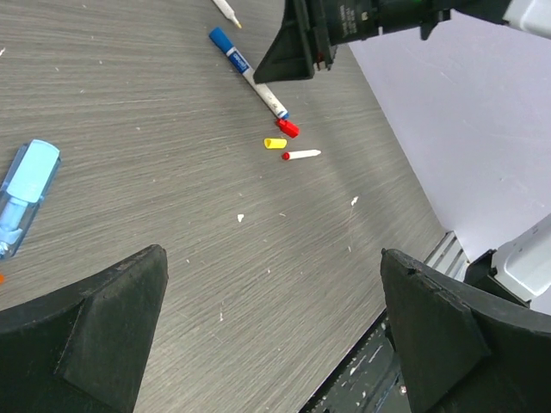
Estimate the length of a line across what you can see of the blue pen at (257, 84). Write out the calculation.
Real size ≈ 13.9 cm
Endpoints: (213, 30), (284, 118)
Size in the image = √((284 − 213)² + (118 − 30)²) = 113 px
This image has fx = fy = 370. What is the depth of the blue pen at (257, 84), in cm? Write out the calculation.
Depth = focal length × real size ÷ size in the image = 370 × 13.9 ÷ 113 = 45.5 cm
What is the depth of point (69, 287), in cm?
9.7
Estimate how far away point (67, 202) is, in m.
0.273
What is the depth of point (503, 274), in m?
0.446
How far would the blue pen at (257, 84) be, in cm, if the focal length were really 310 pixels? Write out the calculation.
Depth = focal length × real size ÷ size in the image = 310 × 13.9 ÷ 113 = 38.1 cm
